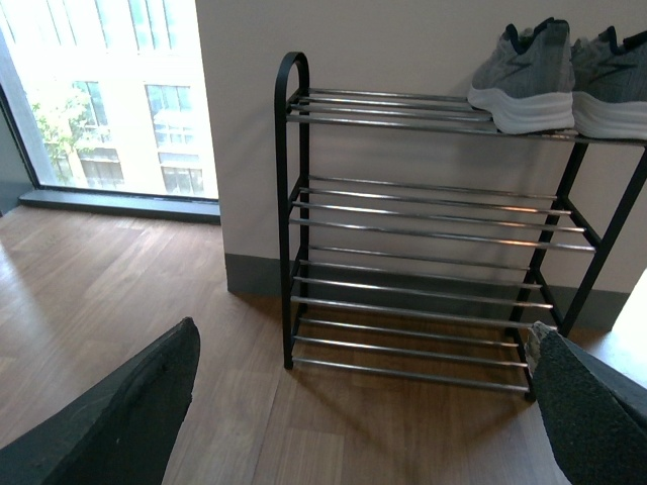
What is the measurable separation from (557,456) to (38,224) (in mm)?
1494

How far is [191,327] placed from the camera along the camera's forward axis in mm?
96

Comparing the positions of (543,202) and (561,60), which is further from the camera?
(543,202)

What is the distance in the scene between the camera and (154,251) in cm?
111.6

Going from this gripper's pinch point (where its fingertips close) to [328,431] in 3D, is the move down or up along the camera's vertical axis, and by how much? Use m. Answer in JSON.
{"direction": "down", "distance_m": 0.275}

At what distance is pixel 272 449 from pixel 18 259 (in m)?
0.924

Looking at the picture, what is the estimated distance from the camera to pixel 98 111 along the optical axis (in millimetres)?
1357

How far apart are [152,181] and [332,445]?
1.180 metres

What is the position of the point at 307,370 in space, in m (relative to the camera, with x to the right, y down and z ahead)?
(-0.029, 0.227, 0.746)

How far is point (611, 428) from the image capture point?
2.85 inches

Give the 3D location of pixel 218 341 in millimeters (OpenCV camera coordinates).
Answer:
(-209, 186, 805)

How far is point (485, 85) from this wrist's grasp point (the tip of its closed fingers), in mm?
497

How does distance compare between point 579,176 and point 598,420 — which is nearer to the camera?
point 598,420

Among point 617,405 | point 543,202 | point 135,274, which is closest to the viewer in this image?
point 617,405

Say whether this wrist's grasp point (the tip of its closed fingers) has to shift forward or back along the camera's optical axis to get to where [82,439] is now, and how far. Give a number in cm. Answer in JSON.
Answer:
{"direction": "back", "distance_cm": 4.1}

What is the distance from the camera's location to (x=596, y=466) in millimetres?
77

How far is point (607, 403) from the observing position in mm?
73

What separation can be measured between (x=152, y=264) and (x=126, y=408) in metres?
1.070

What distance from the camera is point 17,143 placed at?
135.0 cm

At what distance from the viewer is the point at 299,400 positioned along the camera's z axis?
69.3 cm

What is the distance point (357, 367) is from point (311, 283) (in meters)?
0.236

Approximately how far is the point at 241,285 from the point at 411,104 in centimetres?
56.5

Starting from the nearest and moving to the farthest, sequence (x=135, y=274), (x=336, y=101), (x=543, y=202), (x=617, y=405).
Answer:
(x=617, y=405) → (x=336, y=101) → (x=543, y=202) → (x=135, y=274)

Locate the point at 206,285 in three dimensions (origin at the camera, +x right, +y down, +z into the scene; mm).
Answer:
(-281, 91, 972)

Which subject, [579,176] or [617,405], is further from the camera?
[579,176]

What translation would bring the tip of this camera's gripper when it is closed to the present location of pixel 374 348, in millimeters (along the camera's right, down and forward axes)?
(87, 169, 663)

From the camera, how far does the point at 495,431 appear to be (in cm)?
64.9
